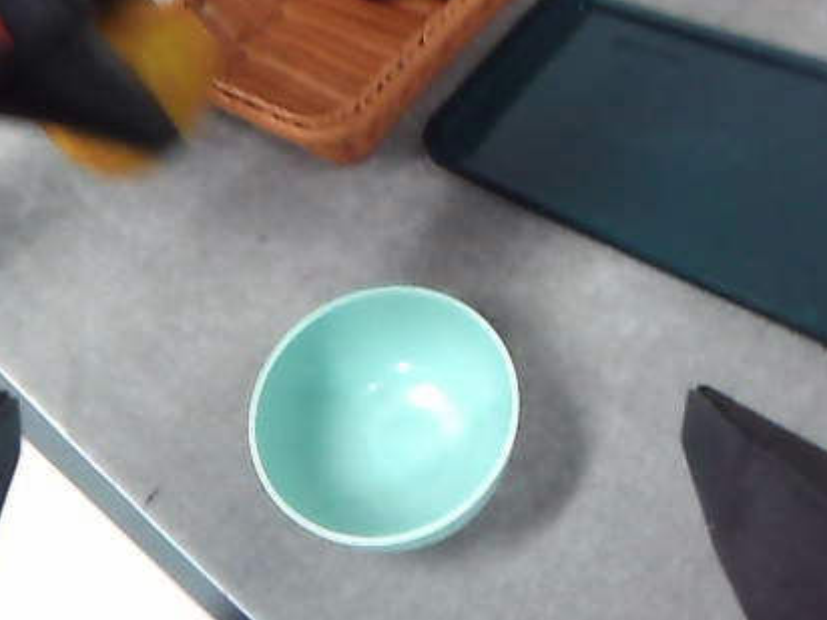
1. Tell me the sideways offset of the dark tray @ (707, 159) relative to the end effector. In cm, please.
19.3cm to the right
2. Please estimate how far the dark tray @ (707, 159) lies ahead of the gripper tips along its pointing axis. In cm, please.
36.1cm
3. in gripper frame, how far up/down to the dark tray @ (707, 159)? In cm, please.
8.5cm down
